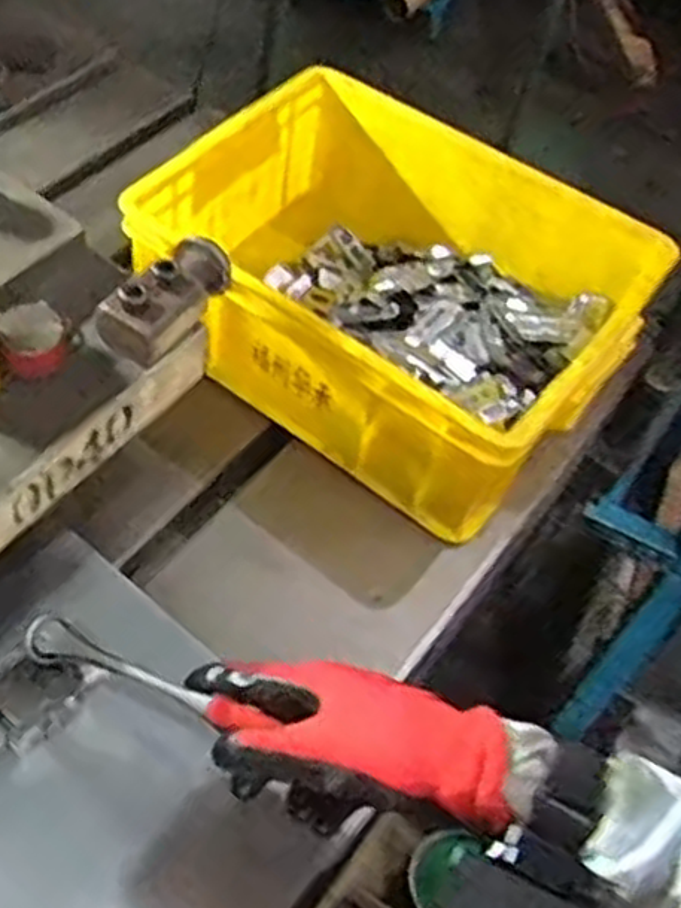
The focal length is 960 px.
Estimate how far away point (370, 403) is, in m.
0.692
